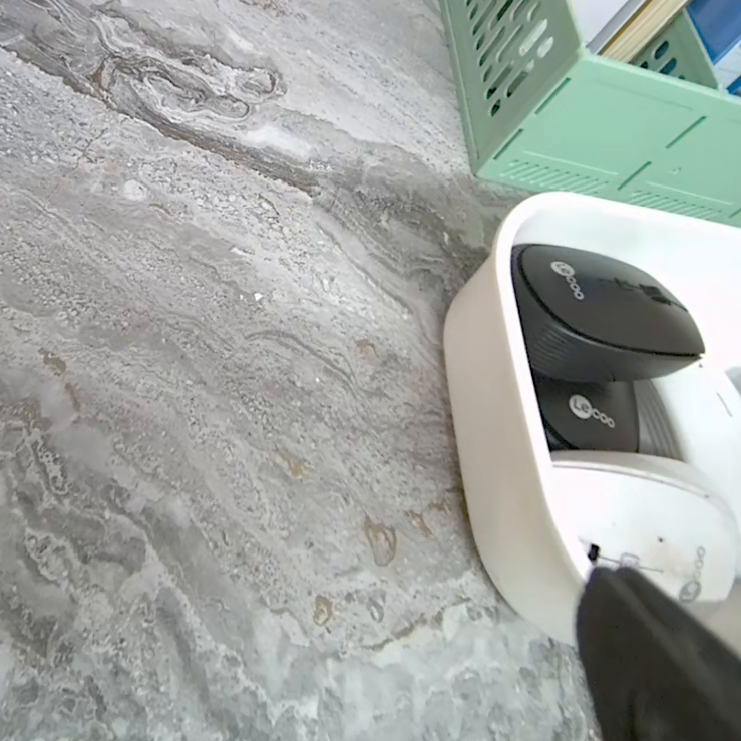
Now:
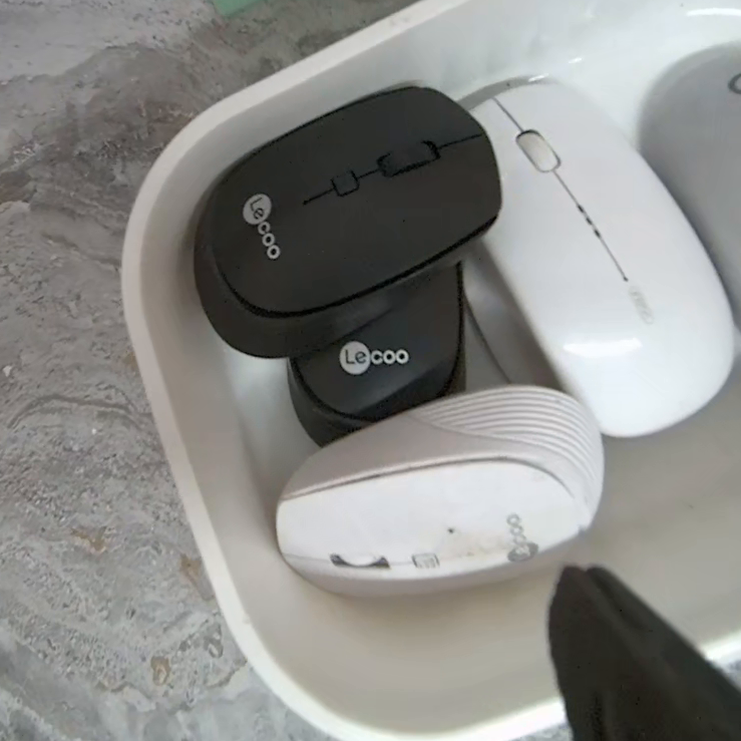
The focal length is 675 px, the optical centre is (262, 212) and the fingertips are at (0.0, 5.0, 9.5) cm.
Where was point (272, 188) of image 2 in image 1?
[571, 263]
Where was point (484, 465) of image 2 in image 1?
[695, 498]
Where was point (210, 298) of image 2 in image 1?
[521, 304]
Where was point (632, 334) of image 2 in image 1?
out of view
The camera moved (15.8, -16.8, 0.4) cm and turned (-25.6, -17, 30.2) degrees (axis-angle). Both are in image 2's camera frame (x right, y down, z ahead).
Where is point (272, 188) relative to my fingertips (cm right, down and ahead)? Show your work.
In image 1: (571, 263)
Lens distortion: small
With the camera's turn undone = (571, 263) rotated by (25.6, 17, -30.2) degrees = (807, -368)
Disparity in y = -368 - 188 = -556 px
Pixels from centre = -368 - 212 = -580 px
Depth = (focal length × move down - pixels from centre × move ahead) / disparity = (675 × (-16.8) - (-580) × 0.4) / (-556) = (-11340 - (-232)) / (-556) = -11108 / (-556) = 20.0 cm
Right of the camera = (x - centre x) × depth / focal length = (272 - 262) × 20.0 / 675 = 0.3 cm
Down from the camera = (y - centre y) × depth / focal length = (188 - 212) × 20.0 / 675 = -0.7 cm
From the fingertips = (right, down, depth) - fingertips = (0.3, -0.7, 20.0) - (0.0, 5.0, 9.5) = (0.3, -5.7, 10.5) cm
Would closing now pinch that exact spot? no
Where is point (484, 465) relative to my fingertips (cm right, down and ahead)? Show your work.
In image 1: (695, 498)
Lens distortion: small
With the camera's turn undone = (695, 498) rotated by (25.6, 17, -30.2) degrees = (1078, -162)
Disparity in y = -162 - 465 = -627 px
Pixels from centre = -162 - 212 = -374 px
Depth = (focal length × move down - pixels from centre × move ahead) / disparity = (675 × (-16.8) - (-374) × 0.4) / (-627) = (-11340 - (-149.6)) / (-627) = -11190.4 / (-627) = 17.8 cm
Right of the camera ≈ 5.9 cm
Down from the camera ≈ 6.3 cm
From the fingertips = (right, down, depth) - fingertips = (5.9, 6.3, 17.8) - (0.0, 5.0, 9.5) = (5.9, 1.3, 8.3) cm
Would closing now pinch that exact spot? no
